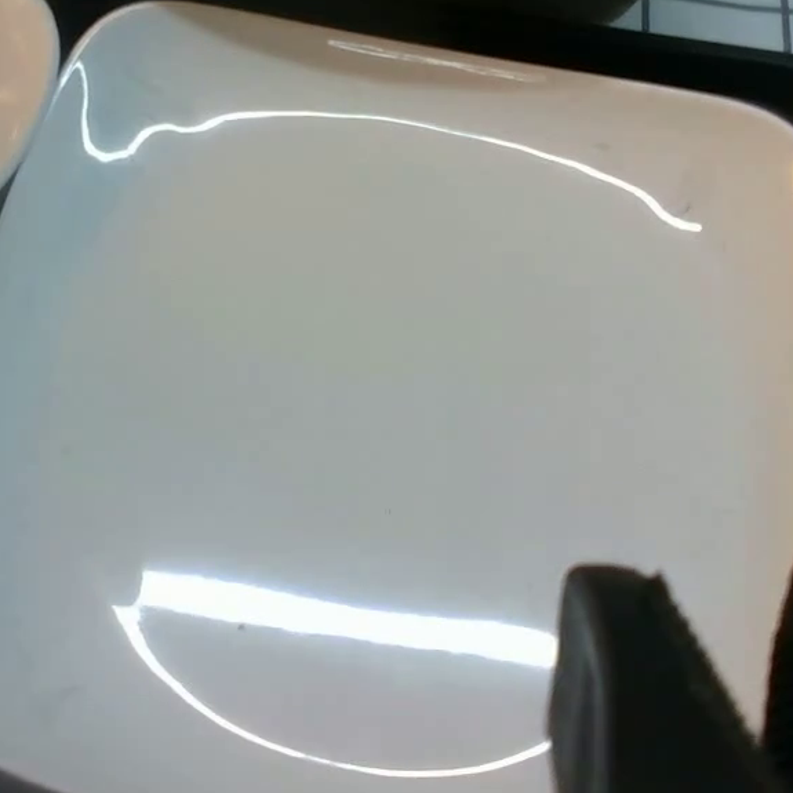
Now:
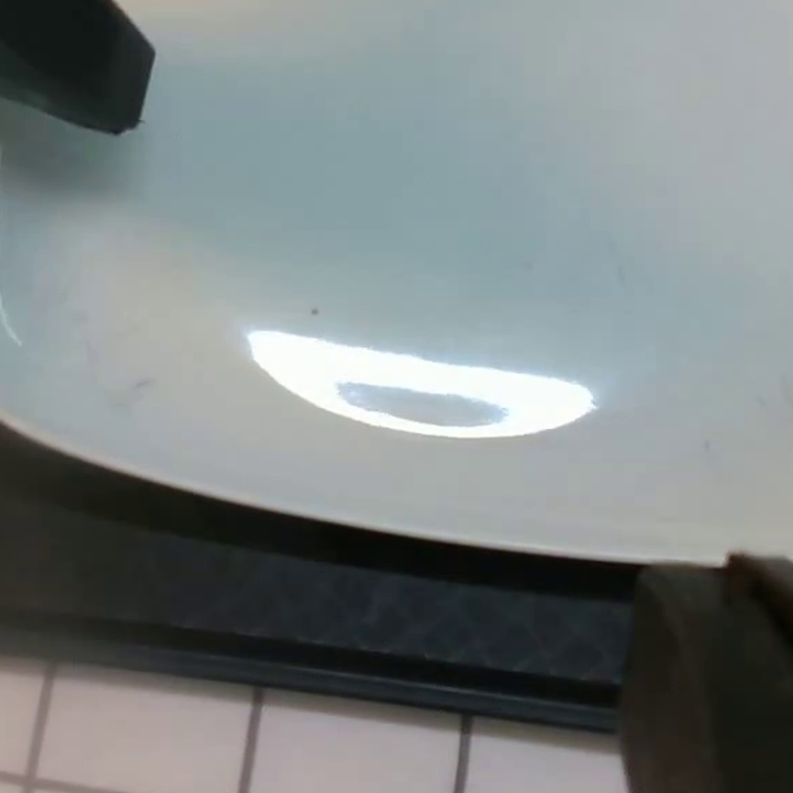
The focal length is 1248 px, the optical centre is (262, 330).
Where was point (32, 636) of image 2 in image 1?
out of view
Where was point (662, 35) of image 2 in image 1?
[581, 381]
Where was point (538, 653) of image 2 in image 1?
out of view
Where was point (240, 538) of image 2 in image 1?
out of view
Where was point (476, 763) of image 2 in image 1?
out of view
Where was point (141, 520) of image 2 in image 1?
out of view
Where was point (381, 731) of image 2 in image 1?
out of view
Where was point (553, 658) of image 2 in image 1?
out of view
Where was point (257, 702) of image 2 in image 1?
out of view
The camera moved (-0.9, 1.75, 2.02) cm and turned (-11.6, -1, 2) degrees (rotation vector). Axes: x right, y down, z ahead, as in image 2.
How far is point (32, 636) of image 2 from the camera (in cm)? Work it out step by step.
Match in image 1: out of view, so can't triangulate
Depth by eye ~ 29.0 cm
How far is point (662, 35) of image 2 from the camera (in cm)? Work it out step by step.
Match in image 1: (581, 381)
Lens distortion: small
With the camera's turn undone = (581, 381) rotated by (11.6, 1, -2) degrees = (606, 114)
Shift in y = 114 - 35 = 79 px
Pixels from centre = 114 - 330 = -216 px
Depth = (focal length * move down - pixels from centre * move ahead) / shift = (1248 * 1.75 - (-216) * 2.02) / 79 = (2184 - (-436.32)) / 79 = 2620.32 / 79 = 33.2 cm
